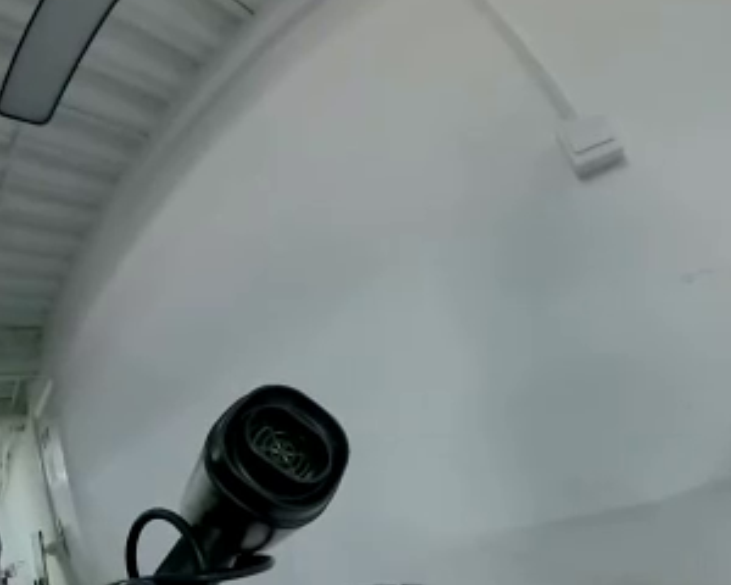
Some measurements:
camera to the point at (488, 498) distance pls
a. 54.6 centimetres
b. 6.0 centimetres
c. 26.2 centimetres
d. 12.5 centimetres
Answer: a
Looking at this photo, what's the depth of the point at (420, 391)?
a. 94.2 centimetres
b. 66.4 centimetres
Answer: b
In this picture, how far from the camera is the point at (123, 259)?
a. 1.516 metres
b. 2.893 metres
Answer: a
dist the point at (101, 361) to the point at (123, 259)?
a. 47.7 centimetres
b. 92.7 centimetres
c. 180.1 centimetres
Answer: a
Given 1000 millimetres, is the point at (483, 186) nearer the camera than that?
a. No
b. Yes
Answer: b
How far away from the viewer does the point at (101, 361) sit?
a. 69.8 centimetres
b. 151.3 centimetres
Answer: b
